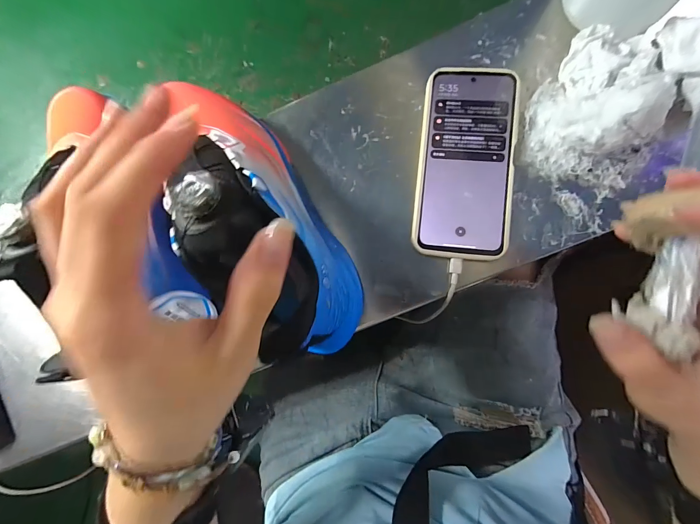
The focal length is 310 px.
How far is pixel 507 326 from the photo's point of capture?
1.130 feet

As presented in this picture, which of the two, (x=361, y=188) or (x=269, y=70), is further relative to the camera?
(x=269, y=70)

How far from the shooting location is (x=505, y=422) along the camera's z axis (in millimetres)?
340

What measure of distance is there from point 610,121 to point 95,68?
0.556m

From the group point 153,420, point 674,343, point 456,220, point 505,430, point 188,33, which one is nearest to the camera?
point 153,420

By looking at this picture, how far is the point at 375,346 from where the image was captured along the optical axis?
0.448m

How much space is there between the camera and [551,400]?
1.165 ft

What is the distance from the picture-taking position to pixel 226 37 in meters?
0.369

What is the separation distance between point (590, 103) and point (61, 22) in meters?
0.597

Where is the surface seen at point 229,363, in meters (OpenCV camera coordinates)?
(-0.050, 0.042, 0.129)

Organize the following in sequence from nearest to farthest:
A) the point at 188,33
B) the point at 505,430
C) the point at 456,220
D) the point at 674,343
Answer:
1. the point at 674,343
2. the point at 456,220
3. the point at 505,430
4. the point at 188,33

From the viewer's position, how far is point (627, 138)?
24.2cm

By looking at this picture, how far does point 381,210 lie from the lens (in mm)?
296

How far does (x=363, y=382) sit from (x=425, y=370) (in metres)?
0.084

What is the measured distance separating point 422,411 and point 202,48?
505mm

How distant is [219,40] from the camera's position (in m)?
0.370

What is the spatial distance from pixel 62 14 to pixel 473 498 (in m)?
0.710

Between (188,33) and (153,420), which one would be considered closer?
(153,420)

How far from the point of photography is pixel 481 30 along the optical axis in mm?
301

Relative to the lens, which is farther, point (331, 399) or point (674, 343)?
point (331, 399)

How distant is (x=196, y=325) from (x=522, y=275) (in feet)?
1.085

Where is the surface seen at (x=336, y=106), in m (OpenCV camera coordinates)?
(-0.013, -0.156, 0.313)

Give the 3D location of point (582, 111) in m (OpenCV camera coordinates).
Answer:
(0.187, -0.121, 0.252)
